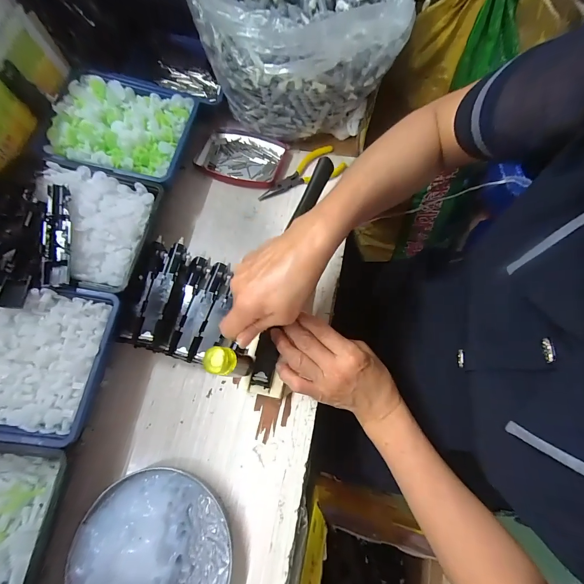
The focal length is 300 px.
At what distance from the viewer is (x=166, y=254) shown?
360mm

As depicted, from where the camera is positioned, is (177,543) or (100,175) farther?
(100,175)

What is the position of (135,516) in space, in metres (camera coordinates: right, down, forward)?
(-0.143, 0.204, 0.276)

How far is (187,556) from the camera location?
0.282m

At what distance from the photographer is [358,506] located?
2.085 ft

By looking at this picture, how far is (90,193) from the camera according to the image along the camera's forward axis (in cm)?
34.9

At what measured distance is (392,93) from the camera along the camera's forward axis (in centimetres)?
44.5

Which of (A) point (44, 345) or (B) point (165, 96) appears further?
(B) point (165, 96)

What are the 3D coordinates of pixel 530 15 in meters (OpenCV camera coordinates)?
(0.305, -0.352, 0.387)

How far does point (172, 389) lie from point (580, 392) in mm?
341

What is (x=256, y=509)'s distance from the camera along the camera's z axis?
29.5cm

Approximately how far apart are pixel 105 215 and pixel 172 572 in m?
0.363

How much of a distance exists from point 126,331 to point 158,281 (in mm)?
62

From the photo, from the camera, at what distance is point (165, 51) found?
1.521ft

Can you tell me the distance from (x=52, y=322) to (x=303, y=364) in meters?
0.250

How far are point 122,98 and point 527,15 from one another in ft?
1.740

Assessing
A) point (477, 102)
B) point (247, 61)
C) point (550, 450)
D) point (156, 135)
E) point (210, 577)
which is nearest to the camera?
point (550, 450)

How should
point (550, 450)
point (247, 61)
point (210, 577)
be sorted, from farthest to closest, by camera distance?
point (247, 61)
point (210, 577)
point (550, 450)

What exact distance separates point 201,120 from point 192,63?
118mm

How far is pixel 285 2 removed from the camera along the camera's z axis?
0.388 m

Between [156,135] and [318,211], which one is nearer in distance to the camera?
[318,211]

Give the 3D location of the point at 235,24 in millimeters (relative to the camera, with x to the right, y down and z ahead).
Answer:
(-58, -272, 309)

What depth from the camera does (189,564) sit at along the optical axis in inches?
11.01
